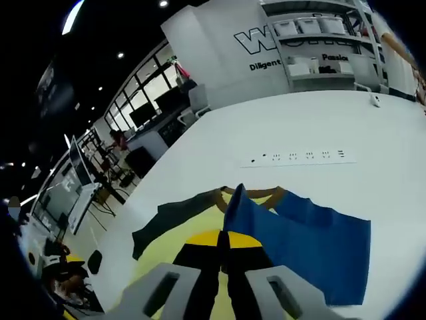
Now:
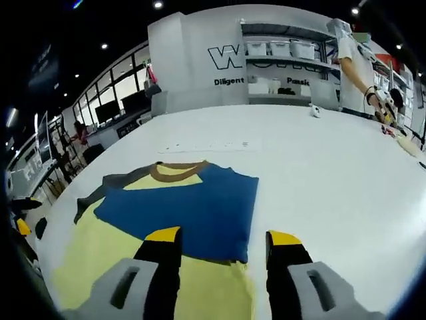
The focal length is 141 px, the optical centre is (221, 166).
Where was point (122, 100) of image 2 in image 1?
[156, 100]
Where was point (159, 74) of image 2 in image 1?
[190, 68]
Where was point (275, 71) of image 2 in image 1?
[308, 48]
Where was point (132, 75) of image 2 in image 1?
[160, 75]
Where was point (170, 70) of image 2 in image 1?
[201, 62]
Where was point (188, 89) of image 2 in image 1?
[224, 79]
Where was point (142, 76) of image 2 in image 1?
[172, 73]
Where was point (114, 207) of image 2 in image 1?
hidden
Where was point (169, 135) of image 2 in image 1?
[240, 140]
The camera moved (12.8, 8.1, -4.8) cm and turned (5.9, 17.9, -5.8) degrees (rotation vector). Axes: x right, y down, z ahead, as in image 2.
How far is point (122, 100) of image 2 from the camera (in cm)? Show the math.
Same point in image 1: (156, 100)
Lens distortion: too large to triangulate
Estimated depth: about 276.7 cm
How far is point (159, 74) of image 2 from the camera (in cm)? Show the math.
Same point in image 1: (190, 68)
Lens distortion: too large to triangulate
Estimated depth: about 194.1 cm
